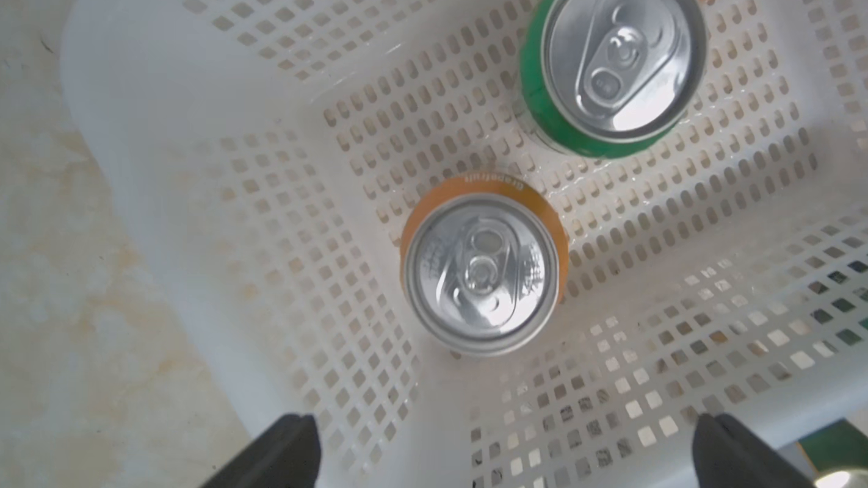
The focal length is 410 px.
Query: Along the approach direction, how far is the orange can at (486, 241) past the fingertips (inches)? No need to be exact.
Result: 2 inches
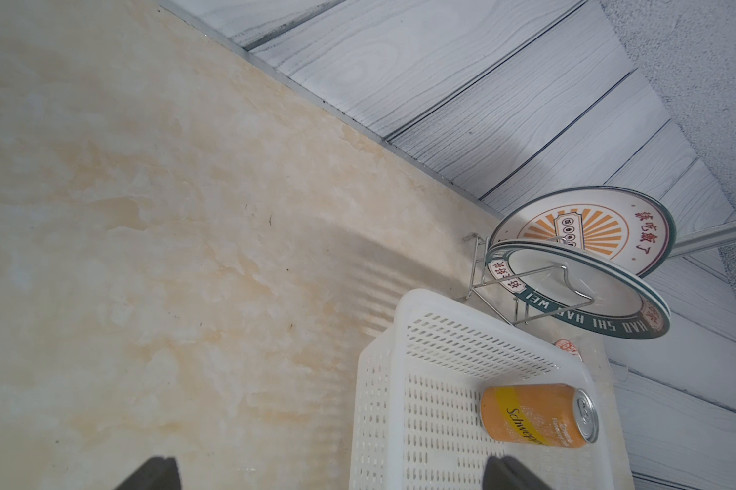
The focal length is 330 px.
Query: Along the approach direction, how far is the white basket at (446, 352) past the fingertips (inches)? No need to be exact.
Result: 9 inches
